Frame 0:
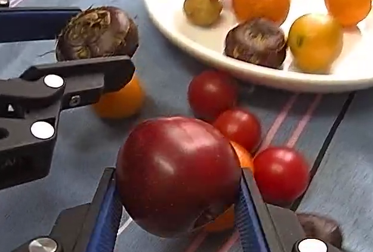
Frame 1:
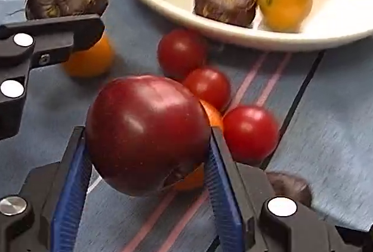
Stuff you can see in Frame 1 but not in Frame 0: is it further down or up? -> down
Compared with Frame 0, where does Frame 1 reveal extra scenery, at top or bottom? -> bottom
